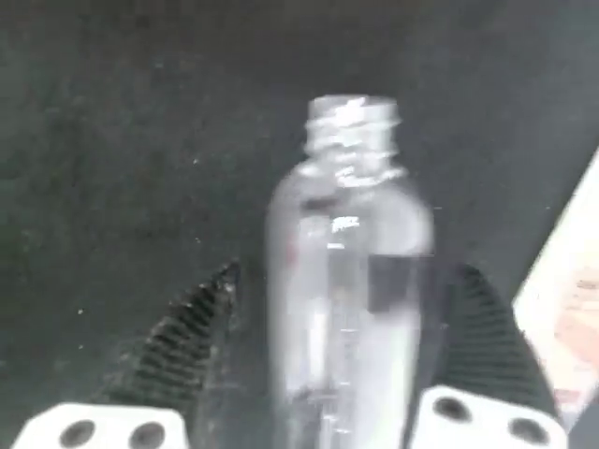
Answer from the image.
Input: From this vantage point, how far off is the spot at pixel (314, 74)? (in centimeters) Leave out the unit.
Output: 12
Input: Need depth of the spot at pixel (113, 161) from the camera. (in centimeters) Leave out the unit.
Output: 11
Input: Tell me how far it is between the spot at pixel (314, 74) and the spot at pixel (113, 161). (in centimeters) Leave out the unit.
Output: 6
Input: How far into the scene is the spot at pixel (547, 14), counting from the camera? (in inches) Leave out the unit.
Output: 5
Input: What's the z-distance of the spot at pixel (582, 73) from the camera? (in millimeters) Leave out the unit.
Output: 145
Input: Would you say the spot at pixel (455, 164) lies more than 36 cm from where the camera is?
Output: No
